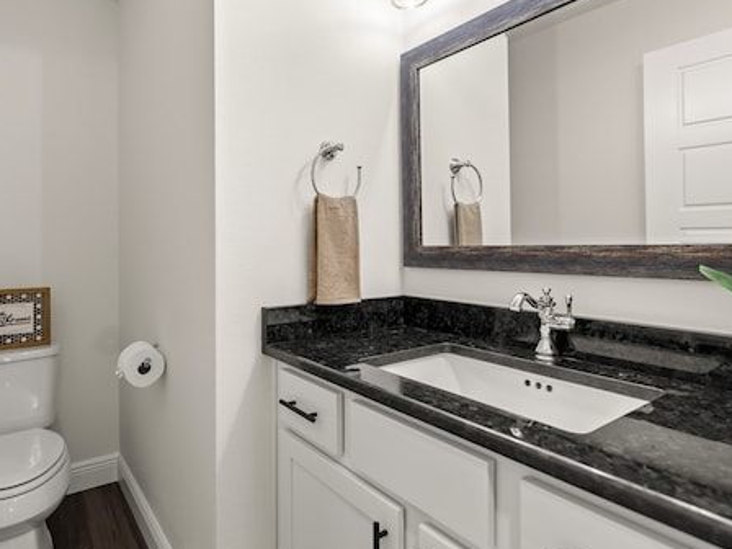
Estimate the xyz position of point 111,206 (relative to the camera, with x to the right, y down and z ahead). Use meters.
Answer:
(-1.27, -0.34, 2.14)

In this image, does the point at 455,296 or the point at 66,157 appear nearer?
the point at 455,296

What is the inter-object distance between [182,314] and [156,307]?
1.02 feet

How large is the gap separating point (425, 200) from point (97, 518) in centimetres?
192

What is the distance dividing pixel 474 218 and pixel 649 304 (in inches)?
20.4

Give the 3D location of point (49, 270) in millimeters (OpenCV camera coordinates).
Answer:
(-1481, -18, 1973)

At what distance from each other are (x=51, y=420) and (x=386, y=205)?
170 cm

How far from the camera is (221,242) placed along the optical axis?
1.22 metres

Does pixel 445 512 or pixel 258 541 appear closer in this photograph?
pixel 445 512

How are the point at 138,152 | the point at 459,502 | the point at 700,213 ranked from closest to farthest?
the point at 459,502 → the point at 700,213 → the point at 138,152

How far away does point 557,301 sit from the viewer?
1.31 meters

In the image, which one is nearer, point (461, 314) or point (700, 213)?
point (700, 213)

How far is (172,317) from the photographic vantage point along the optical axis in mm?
1525

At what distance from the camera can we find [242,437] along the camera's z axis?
4.24 ft

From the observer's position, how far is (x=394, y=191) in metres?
1.65

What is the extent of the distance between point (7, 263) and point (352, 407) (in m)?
1.81

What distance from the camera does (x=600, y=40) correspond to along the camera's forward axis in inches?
47.6

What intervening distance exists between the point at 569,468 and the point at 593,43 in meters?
1.06

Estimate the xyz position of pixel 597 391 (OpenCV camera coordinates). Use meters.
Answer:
(0.48, 0.25, 1.07)

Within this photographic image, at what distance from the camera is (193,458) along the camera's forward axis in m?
1.39

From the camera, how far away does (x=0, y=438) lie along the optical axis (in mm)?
1649

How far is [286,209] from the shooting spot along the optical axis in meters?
1.35

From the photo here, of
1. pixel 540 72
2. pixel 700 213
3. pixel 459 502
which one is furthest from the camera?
pixel 540 72
